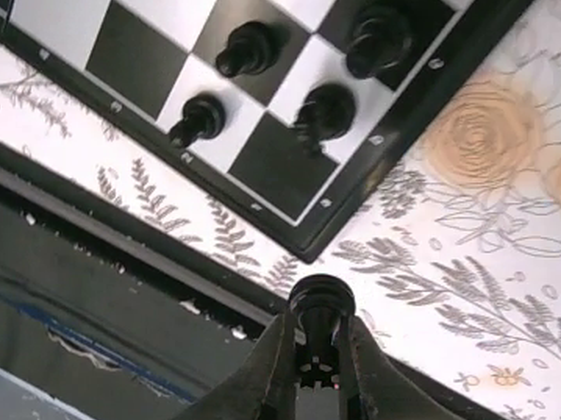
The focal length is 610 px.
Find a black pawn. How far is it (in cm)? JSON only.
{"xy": [202, 121], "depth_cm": 20.8}
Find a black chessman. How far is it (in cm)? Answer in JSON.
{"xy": [327, 113], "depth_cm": 19.2}
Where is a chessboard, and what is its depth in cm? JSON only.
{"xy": [272, 27], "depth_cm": 19.3}
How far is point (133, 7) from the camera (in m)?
0.202
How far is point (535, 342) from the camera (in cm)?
25.1
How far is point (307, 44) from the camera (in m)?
0.193
